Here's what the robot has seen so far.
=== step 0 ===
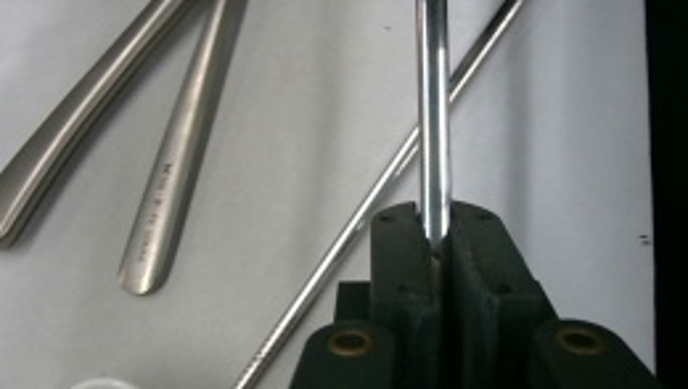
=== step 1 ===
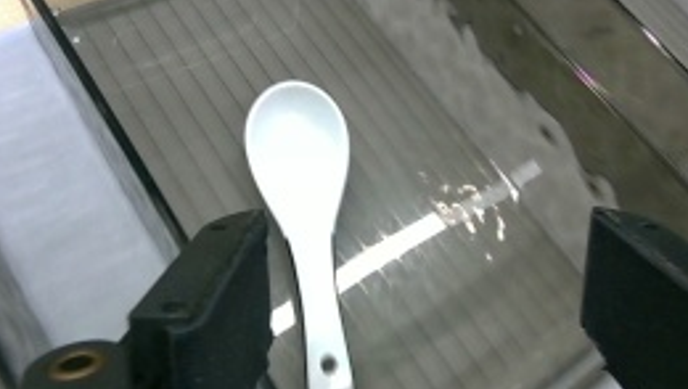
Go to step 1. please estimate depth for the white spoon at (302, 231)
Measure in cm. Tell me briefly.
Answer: Roughly 22.4 centimeters.
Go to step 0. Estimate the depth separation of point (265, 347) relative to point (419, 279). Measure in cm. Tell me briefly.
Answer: 7.0 centimeters, approximately.
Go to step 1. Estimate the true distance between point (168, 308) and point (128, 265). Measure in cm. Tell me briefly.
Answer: About 16.4 centimeters, straight-line.
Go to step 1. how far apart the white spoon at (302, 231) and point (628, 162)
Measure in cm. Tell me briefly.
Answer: I'd say 12.4 centimeters.
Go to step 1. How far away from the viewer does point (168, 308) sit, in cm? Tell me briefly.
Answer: Around 7.3 centimeters.
